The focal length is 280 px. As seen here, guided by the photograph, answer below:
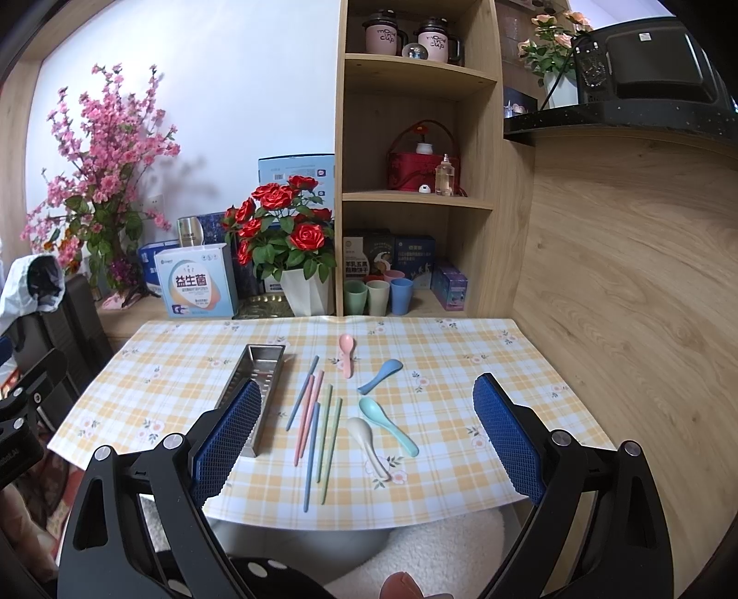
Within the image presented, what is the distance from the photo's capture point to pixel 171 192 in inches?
36.46

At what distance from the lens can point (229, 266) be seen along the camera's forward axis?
0.842 meters

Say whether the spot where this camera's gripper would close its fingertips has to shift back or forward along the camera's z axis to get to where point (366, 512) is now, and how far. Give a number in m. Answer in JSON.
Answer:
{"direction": "forward", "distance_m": 0.192}

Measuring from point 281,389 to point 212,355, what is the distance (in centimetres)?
23.3

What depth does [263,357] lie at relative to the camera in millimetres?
630

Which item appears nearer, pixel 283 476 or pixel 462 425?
pixel 283 476

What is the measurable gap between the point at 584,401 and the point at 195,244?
1.239 metres

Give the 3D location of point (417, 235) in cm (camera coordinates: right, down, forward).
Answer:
(20.5, -27.2, 105.7)

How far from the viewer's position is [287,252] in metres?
0.682

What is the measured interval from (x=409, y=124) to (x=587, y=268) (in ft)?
2.493

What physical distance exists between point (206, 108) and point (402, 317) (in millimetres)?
1091

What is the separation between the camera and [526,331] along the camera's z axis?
0.754m

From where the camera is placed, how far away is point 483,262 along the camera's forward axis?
78.0 centimetres

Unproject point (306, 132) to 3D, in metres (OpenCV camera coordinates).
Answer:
(-0.212, -0.632, 0.885)

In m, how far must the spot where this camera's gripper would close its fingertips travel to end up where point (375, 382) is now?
0.462

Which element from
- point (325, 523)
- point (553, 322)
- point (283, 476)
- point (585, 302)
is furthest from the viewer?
point (553, 322)

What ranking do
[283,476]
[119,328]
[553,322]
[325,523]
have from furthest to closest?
[119,328] → [553,322] → [283,476] → [325,523]

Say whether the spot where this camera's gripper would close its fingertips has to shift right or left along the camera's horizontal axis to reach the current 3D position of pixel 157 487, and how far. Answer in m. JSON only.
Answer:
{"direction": "left", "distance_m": 0.053}

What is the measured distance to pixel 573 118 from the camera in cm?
34.5

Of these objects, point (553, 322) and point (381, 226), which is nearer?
point (553, 322)

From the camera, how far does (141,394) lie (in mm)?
478

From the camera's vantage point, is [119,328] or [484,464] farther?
[119,328]

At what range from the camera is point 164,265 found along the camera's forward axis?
0.771 m

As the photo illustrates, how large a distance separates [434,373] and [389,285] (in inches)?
13.17

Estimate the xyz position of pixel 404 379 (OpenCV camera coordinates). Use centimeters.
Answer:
(8.6, 15.7, 59.0)

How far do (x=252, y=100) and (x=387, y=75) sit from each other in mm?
533

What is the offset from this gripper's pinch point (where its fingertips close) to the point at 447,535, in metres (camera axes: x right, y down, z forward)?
(0.108, 0.263, 0.141)
